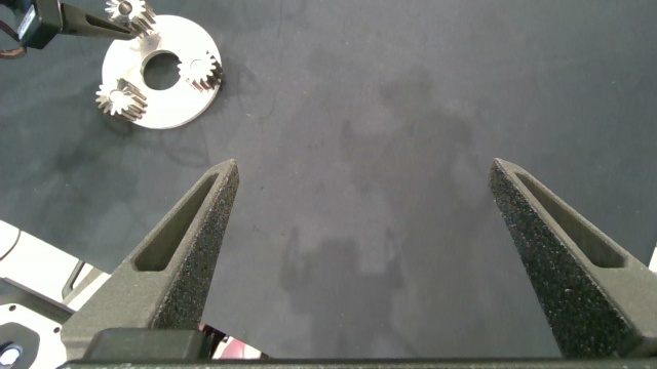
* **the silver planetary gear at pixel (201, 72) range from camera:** 37.5 cm
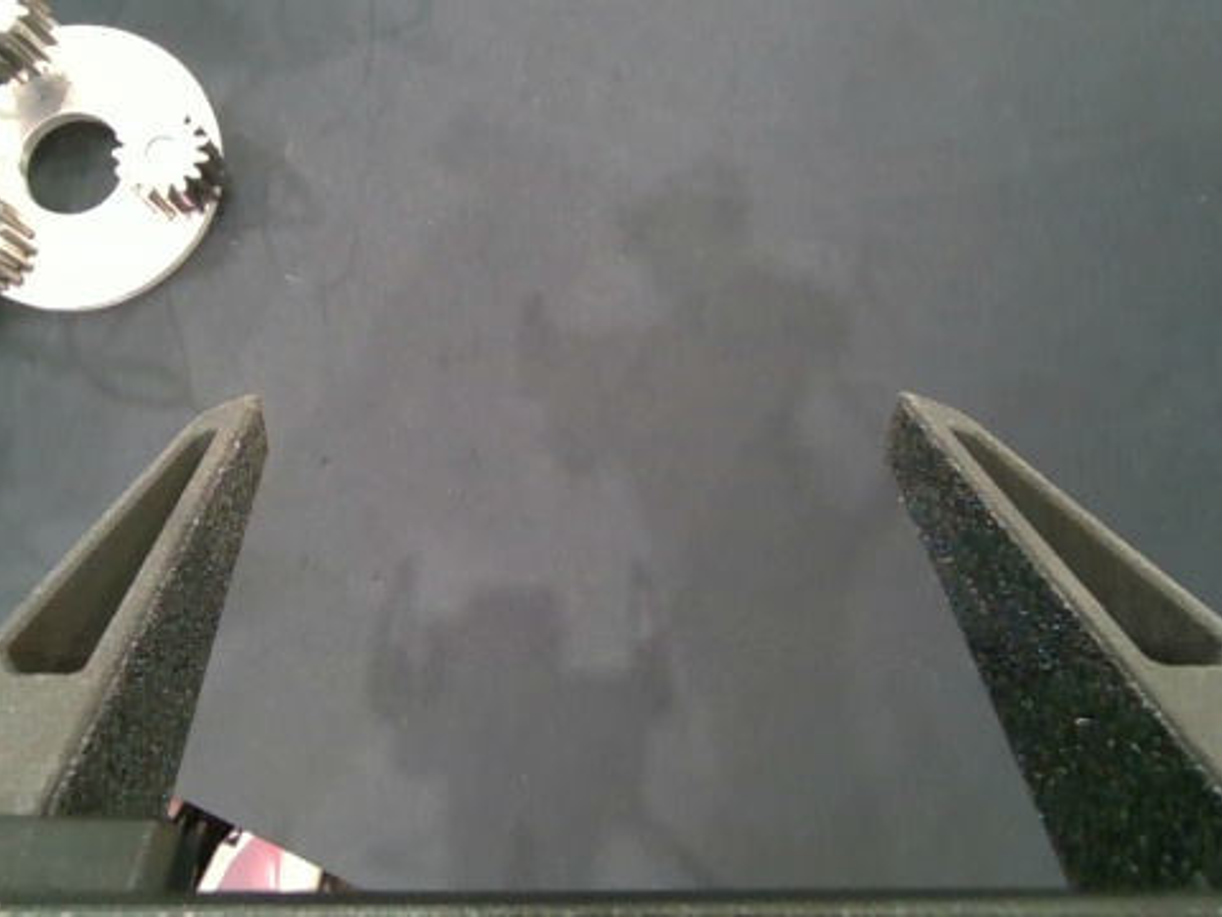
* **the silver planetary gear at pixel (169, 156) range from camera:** 38.0 cm
